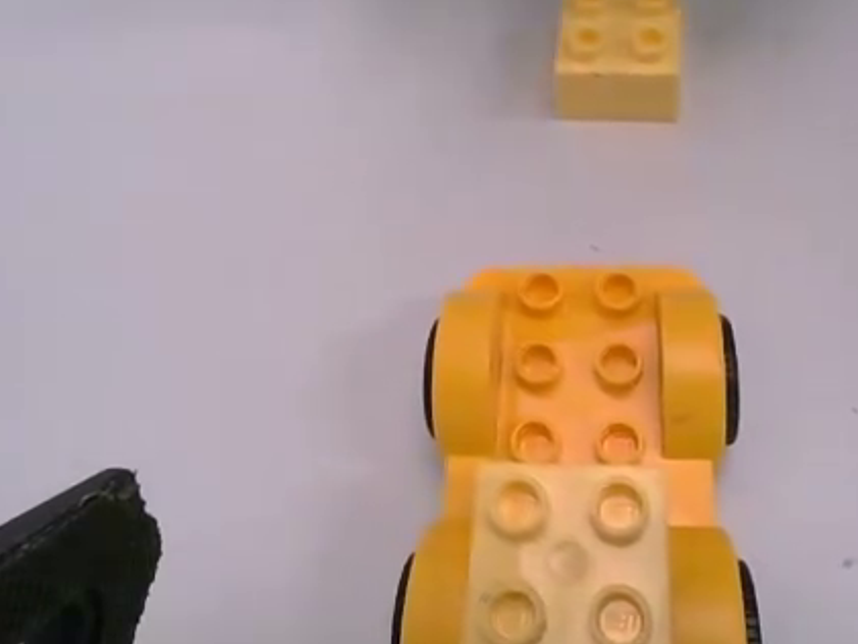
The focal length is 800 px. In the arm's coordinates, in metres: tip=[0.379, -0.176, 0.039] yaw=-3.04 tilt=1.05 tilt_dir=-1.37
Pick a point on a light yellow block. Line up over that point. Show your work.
Light yellow block: pixel (567, 567)
Going straight down, the gripper lands at: (573, 574)
Offset right in the picture ≈ -0.001 m
Offset up in the picture ≈ 0.001 m
Picture right, in the arm's axes = (cos(yaw), sin(yaw)) = (cos(-3.04), sin(-3.04)) = (-0.995, -0.101)
Picture up, in the arm's axes = (-sin(yaw), cos(yaw)) = (0.101, -0.995)
Move = offset right · picture right + offset up · picture up = -0.001 · (-0.995, -0.101) + 0.001 · (0.101, -0.995) = (0.001, -0.001) m
Target = tip + move = (0.379, -0.176) + (0.001, -0.001) = (0.380, -0.177) m
Length of the move = √(0.001² + (-0.001)²) = 0.001 m
Lined up to begin with (within 0.02 m)? 0.001 < 0.02, so yes
